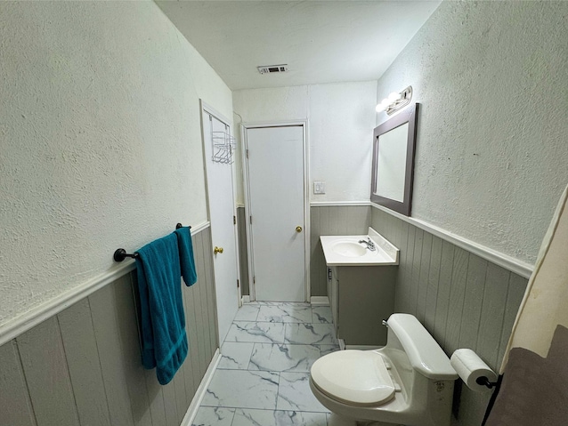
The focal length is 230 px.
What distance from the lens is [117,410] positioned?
85cm

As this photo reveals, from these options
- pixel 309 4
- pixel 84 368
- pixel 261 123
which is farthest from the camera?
pixel 261 123

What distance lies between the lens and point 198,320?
156 centimetres

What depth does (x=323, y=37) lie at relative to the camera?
1461mm

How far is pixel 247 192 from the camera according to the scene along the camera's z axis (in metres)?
2.48

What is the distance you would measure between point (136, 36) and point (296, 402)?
2224mm

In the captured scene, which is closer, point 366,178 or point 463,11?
point 463,11

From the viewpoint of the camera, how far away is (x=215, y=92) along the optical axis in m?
1.93

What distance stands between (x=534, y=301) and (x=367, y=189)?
195 cm

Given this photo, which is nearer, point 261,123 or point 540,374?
point 540,374

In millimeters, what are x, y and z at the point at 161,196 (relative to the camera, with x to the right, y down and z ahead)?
(-621, -86, 1163)

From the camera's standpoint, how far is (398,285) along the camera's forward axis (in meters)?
1.73

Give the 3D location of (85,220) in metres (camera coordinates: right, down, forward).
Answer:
(-0.65, 0.02, 0.75)

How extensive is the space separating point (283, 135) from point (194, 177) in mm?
1173

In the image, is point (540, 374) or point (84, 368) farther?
point (84, 368)

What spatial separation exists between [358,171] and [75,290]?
228 centimetres

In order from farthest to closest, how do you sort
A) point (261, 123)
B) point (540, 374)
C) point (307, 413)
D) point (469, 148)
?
point (261, 123) → point (307, 413) → point (469, 148) → point (540, 374)

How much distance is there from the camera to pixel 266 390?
1.61 metres

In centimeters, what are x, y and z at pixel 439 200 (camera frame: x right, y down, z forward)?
(81, -7, 119)

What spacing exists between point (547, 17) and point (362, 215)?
6.10ft

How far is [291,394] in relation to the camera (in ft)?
5.16

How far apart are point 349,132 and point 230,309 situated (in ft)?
7.03

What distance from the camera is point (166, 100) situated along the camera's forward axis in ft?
4.01
